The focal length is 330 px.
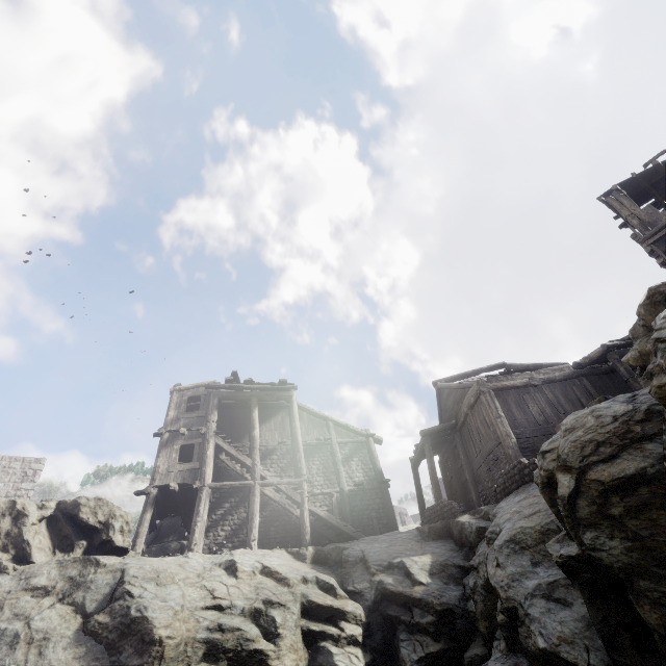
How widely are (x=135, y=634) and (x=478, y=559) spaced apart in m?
8.56

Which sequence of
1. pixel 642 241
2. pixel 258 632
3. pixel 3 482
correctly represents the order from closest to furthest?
pixel 258 632 → pixel 642 241 → pixel 3 482

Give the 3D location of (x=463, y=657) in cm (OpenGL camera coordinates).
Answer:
(334, -828, -851)

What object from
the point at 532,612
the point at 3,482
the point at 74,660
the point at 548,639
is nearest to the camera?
the point at 548,639

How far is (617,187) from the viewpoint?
510 inches

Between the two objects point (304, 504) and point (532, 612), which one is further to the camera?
point (304, 504)

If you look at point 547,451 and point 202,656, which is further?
point 202,656

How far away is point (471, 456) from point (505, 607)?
40.9 feet

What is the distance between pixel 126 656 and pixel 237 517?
984cm

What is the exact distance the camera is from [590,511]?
4.36 meters

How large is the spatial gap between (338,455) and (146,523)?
10.3m

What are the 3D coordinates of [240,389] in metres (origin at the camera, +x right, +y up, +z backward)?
(-5.50, -3.38, -19.88)

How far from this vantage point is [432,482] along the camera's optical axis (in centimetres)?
1808

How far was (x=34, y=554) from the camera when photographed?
9.53 m

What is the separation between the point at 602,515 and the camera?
4.25 m

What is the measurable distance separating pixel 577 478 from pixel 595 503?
0.34 m

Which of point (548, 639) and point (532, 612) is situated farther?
point (532, 612)

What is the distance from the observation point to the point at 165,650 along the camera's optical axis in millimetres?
7465

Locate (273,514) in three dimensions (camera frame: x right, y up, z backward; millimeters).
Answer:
(-3128, -9492, -17406)

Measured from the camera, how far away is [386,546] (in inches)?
502

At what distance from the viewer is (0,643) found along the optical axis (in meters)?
7.48

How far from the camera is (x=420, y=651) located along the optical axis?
9.11m

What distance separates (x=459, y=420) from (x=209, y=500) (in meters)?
14.0
